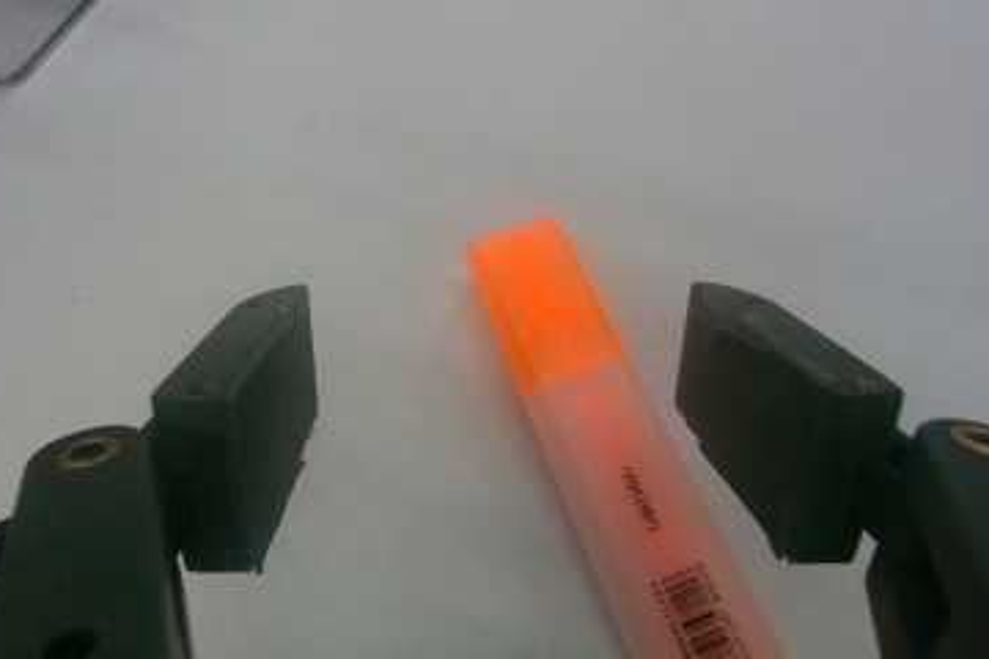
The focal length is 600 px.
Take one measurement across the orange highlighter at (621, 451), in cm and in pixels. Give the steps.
True span ~ 2.3 cm
Edge pixels: (559, 484), (664, 429)
Apparent span = sqrt((664 - 559)**2 + (484 - 429)**2) = 119 px
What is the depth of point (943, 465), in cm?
6.3
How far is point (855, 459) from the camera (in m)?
0.072
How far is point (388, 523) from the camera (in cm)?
12.8
